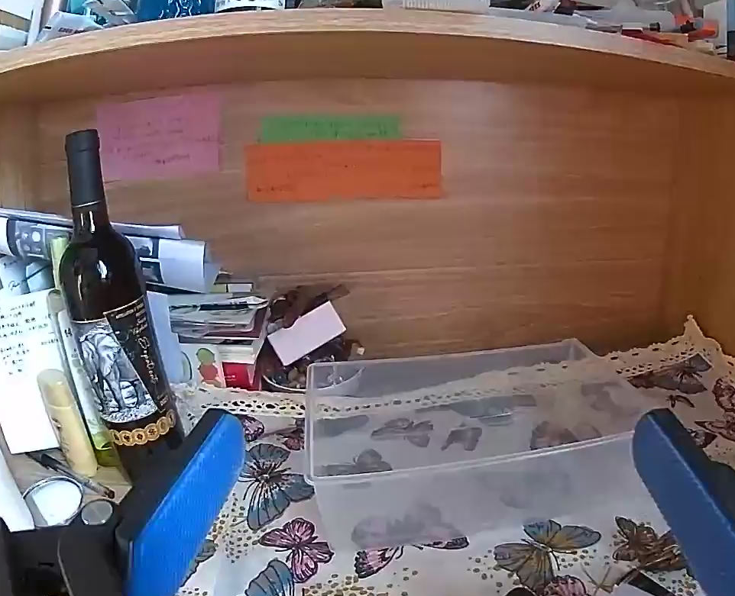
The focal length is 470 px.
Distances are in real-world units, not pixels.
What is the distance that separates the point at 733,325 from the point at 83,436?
677 mm

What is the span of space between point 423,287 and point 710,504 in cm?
46.8

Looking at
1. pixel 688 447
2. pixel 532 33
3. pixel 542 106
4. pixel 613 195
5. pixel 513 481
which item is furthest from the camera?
pixel 613 195

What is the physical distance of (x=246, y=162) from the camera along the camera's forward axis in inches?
18.32

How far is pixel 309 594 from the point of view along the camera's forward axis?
0.827 ft

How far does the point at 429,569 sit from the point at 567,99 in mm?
489

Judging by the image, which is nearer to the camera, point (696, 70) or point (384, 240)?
point (696, 70)

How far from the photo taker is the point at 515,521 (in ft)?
0.97

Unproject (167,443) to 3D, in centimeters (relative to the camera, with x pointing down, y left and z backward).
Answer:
(12.1, 17.0, -35.5)

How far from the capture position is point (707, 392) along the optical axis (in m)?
0.42

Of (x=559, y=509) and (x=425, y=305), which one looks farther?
(x=425, y=305)

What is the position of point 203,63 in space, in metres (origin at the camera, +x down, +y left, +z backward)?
(-0.177, 0.133, -0.317)

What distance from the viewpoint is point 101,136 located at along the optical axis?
43.6cm

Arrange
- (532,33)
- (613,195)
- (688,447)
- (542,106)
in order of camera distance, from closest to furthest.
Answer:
(688,447)
(532,33)
(542,106)
(613,195)

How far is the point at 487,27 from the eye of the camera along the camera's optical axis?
0.801ft

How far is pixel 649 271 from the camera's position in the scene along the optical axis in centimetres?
54.3

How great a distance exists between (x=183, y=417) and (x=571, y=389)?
14.90 inches

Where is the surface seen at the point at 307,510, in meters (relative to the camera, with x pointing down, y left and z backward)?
(0.158, 0.049, -0.325)

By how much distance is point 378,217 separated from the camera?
1.631 feet

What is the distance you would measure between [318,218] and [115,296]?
0.24 metres

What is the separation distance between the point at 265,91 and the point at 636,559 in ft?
1.71

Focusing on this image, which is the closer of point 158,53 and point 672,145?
point 158,53

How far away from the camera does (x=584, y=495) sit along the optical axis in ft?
0.96
